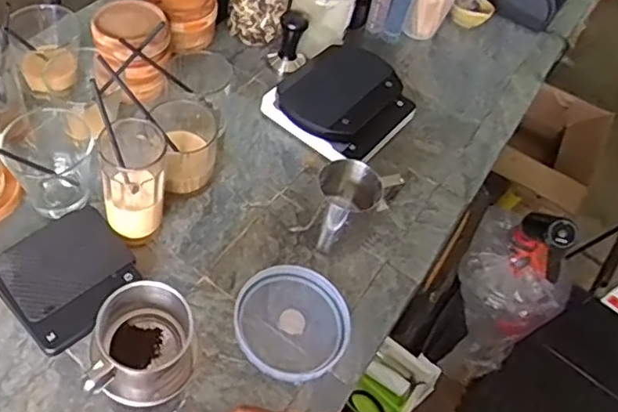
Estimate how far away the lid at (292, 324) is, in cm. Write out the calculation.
Edge pixels: (291, 265), (292, 384)
Physical span ~ 12.5 cm
Apparent span = sqrt((292 - 291)**2 + (384 - 265)**2) = 119 px
Focal length ~ 590 px
Distance = focal length * physical span / apparent span = 590 * 12.5 / 119 = 62.0 cm
